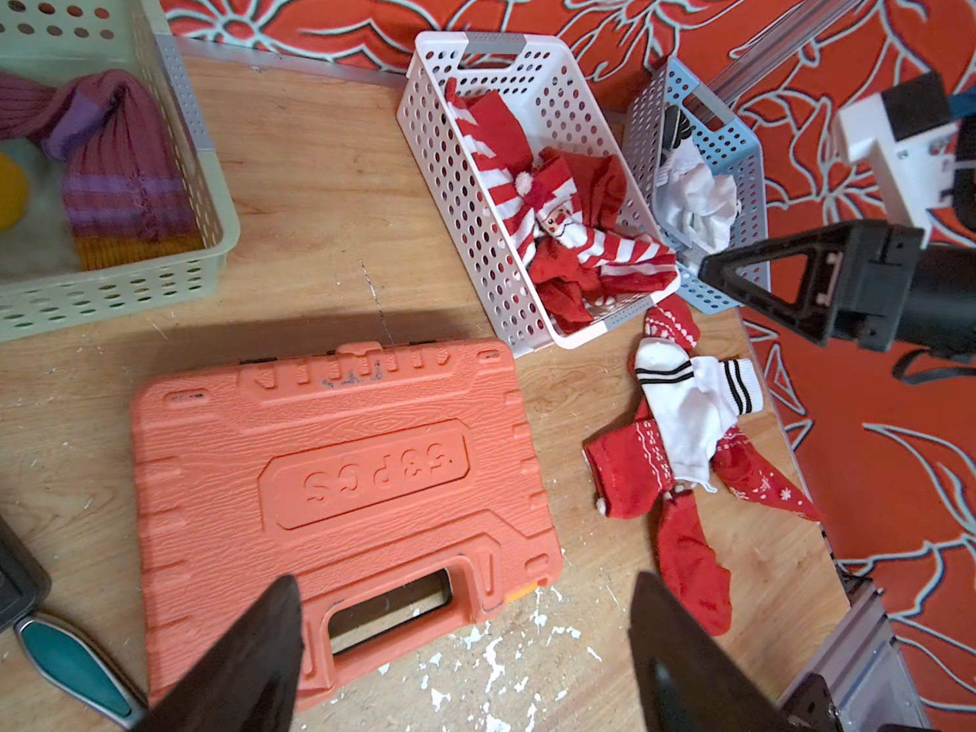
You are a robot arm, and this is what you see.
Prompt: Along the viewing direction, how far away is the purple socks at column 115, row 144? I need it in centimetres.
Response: 28.3

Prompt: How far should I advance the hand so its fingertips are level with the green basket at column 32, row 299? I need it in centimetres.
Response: 15.5

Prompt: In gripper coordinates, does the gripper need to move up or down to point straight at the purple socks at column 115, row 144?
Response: up

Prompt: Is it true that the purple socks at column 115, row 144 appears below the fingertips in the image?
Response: no

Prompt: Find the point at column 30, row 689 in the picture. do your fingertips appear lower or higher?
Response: higher

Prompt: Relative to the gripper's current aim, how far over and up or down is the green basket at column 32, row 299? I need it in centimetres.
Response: left: 22.8 / up: 0.4

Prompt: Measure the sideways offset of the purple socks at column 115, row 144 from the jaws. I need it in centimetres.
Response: left: 22.5

